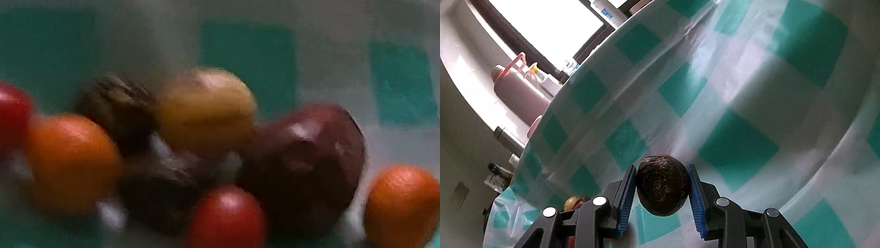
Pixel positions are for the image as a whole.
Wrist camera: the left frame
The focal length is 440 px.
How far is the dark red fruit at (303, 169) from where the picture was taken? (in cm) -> I'd estimate 17.5 cm.
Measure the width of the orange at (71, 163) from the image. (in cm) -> About 3.9 cm, judging by the image.
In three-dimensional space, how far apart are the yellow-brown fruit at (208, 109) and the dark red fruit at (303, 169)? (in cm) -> Just about 5.0 cm.
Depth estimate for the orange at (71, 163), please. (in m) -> I'd estimate 0.168 m.
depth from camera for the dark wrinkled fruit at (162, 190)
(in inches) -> Roughly 6.9 in.
